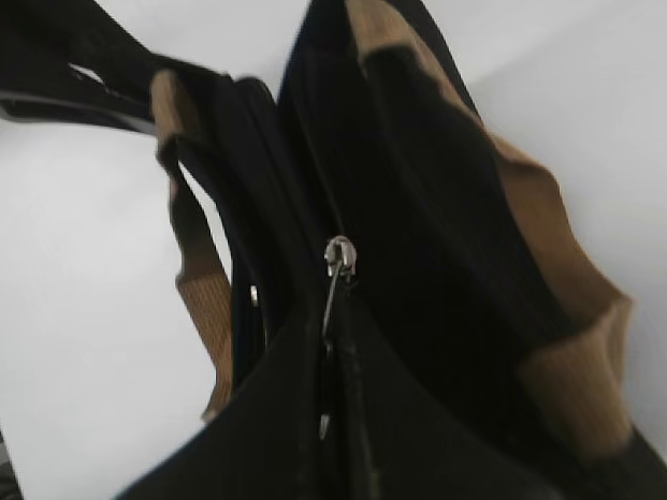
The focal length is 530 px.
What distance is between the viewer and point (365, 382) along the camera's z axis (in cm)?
8.4

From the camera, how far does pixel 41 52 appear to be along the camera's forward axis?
210 millimetres

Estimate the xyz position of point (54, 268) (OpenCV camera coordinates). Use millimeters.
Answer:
(-207, 14, 396)

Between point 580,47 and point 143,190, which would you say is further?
point 143,190

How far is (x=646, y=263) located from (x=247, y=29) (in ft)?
0.979

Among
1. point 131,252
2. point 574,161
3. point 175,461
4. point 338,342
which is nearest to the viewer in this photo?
point 175,461

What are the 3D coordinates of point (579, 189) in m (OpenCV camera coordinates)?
(0.130, -0.032, 0.280)

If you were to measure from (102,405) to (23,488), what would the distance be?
0.081 m

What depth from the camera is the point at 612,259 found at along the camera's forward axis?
26.7cm

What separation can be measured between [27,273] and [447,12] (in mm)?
354

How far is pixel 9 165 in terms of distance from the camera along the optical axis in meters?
0.436

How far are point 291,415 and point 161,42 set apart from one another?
400mm

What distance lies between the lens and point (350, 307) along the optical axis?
0.111 metres

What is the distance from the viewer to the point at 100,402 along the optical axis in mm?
359

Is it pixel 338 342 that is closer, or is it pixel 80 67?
pixel 338 342

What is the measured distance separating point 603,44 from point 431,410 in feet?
0.952

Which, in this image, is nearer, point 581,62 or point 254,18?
point 581,62

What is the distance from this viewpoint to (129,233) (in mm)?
379

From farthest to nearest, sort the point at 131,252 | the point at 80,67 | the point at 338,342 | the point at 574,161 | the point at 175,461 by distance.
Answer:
the point at 131,252
the point at 574,161
the point at 80,67
the point at 338,342
the point at 175,461

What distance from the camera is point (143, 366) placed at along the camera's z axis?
35.4 cm

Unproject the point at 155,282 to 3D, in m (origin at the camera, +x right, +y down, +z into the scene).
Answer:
(-0.122, 0.022, 0.364)

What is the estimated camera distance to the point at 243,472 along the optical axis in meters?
0.061

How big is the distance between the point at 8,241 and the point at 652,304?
440mm
